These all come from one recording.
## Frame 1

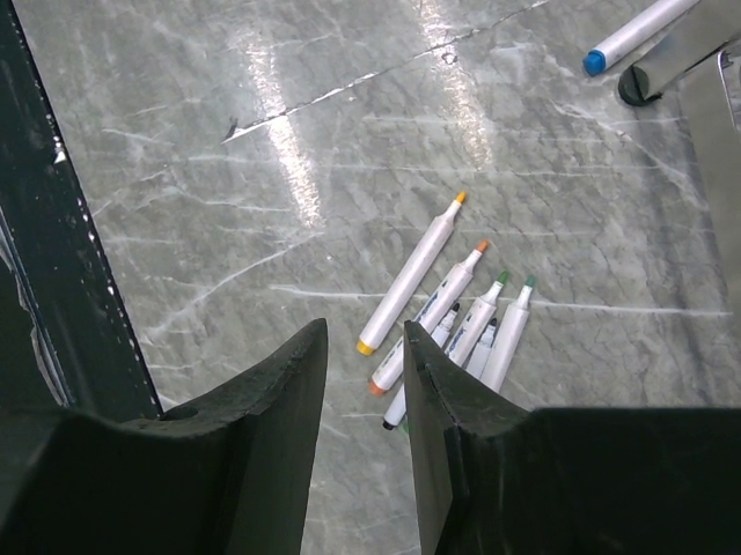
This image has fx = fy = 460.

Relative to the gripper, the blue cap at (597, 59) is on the right.
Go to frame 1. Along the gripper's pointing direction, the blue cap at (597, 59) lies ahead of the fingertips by 16.2 centimeters.
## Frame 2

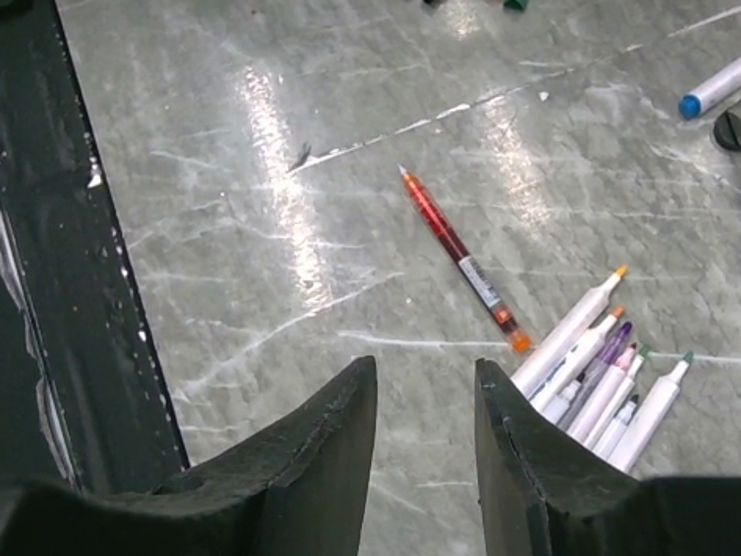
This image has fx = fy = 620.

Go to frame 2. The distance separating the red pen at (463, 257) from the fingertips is 18.9 centimeters.
